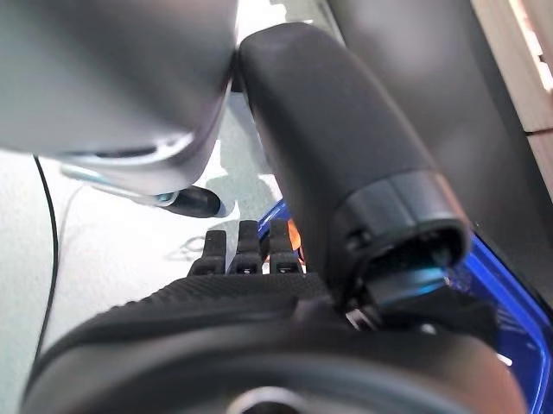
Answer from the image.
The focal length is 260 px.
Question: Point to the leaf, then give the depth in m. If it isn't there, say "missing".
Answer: missing

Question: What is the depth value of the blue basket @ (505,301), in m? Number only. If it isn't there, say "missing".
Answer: 0.335

